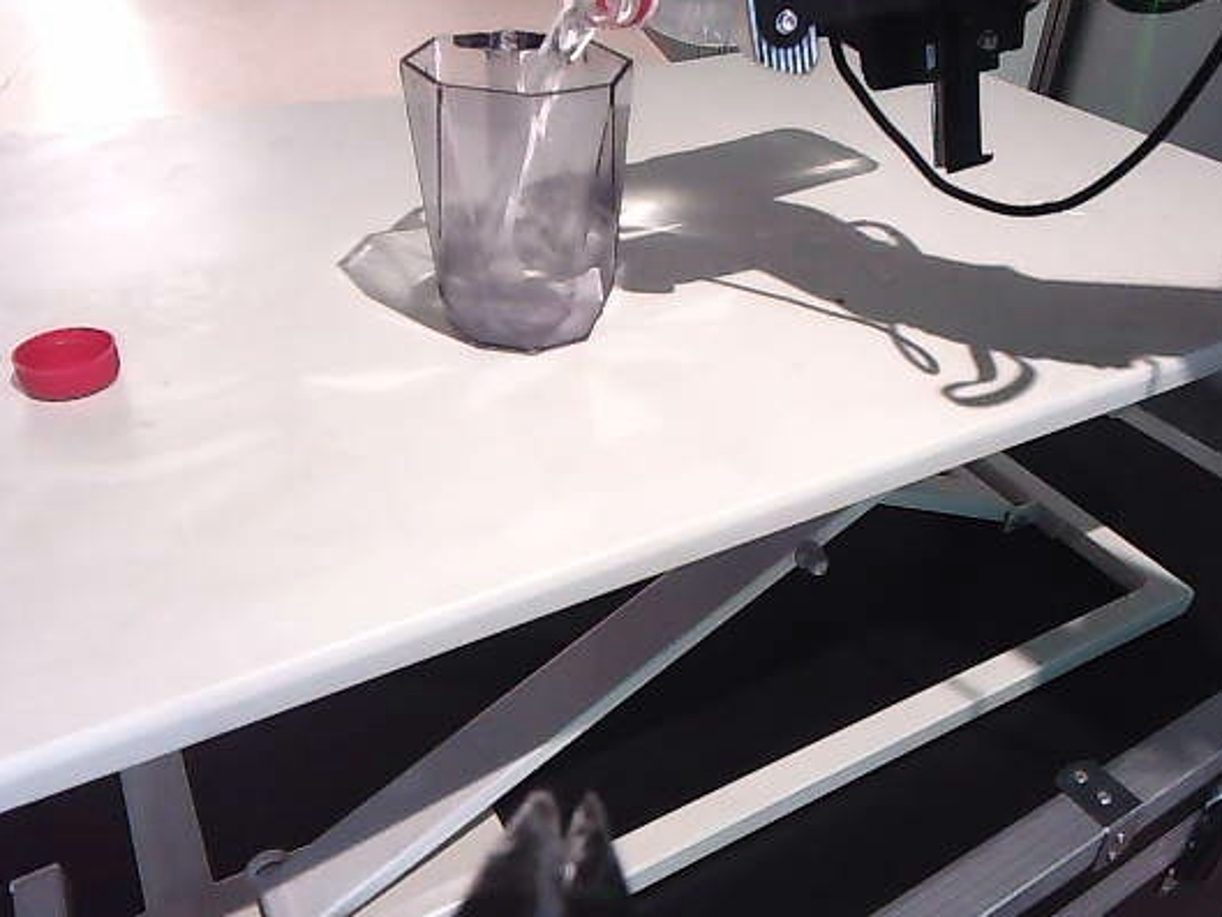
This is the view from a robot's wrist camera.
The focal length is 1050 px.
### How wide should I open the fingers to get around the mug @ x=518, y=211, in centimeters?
~7.2 centimeters

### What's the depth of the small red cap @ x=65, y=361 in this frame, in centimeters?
~36.2 centimeters

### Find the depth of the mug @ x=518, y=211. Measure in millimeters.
~371 millimeters

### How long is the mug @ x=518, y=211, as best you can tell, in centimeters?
~12.0 centimeters

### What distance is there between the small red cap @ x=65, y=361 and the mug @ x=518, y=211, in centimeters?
~16.3 centimeters

